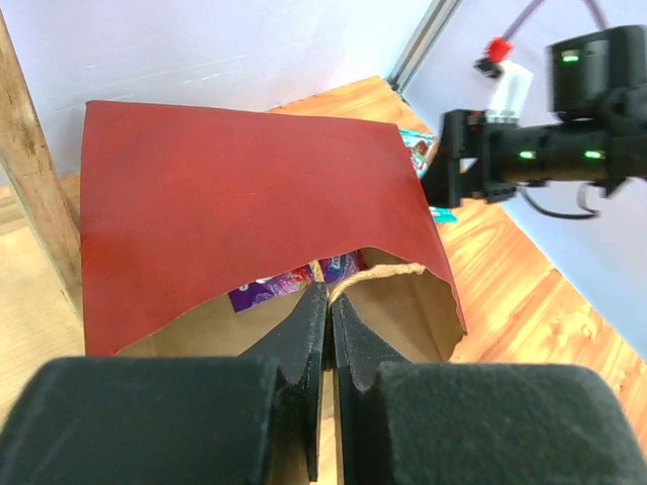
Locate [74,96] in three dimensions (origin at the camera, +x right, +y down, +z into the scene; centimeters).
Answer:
(-22.9, -13.4, 35.0)

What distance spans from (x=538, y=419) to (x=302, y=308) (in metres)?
0.088

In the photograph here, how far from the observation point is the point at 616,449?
0.099 ft

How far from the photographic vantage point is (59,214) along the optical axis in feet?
0.644

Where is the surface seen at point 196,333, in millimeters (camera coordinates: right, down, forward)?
(-129, 85, 381)

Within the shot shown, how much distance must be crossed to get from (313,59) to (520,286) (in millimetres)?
441

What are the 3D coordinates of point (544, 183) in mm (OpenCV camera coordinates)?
(219, -64, 399)

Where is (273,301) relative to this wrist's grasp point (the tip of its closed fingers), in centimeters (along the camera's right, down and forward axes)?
(-6.0, 4.2, 27.8)

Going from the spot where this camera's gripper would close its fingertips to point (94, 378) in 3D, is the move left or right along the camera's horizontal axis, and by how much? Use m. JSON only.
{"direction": "left", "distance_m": 0.019}

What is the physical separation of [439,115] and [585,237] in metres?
0.329

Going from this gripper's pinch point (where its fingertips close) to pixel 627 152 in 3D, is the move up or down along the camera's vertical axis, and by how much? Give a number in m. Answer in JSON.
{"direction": "up", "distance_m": 0.094}

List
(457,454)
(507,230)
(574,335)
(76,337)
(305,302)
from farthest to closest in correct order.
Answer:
1. (507,230)
2. (574,335)
3. (76,337)
4. (305,302)
5. (457,454)

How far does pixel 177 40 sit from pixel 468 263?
1.480ft

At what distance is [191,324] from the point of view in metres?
0.383

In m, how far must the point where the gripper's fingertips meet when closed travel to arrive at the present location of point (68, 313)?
0.310

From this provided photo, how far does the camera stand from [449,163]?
418 millimetres

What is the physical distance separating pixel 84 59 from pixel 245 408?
397mm

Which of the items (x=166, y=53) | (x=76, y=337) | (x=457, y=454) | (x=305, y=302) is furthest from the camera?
(x=166, y=53)

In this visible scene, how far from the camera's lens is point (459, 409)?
0.032 metres

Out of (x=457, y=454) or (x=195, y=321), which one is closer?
(x=457, y=454)

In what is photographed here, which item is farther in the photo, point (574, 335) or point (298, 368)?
point (574, 335)

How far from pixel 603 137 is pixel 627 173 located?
0.122 feet

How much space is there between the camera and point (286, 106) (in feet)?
1.919

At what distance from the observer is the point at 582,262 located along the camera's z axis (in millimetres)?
666

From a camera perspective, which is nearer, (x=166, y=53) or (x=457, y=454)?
(x=457, y=454)

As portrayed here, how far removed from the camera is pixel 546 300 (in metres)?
0.584

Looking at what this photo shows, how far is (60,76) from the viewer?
0.327 metres
